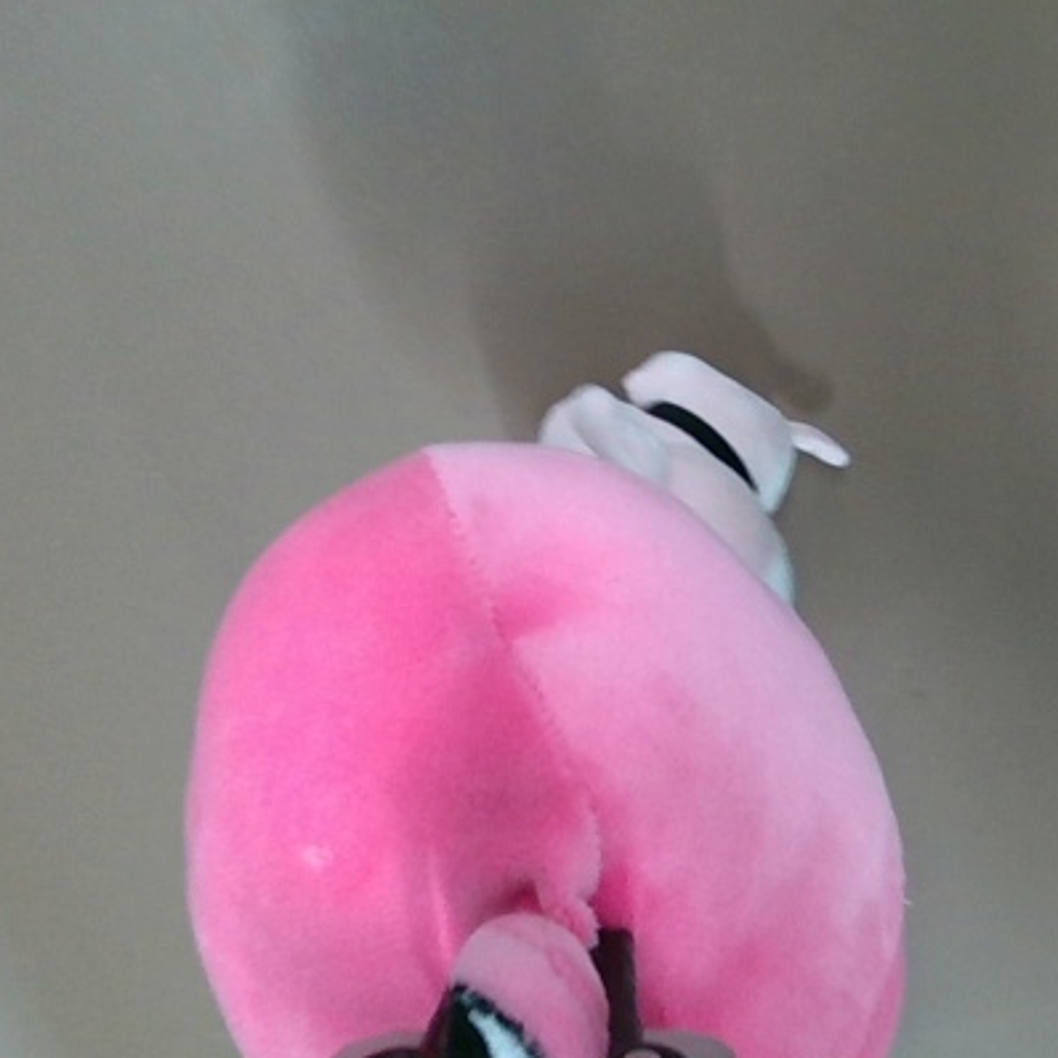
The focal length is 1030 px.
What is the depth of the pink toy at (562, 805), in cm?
18.7
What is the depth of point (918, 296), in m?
0.503
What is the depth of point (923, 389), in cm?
52.4
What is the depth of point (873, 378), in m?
0.517
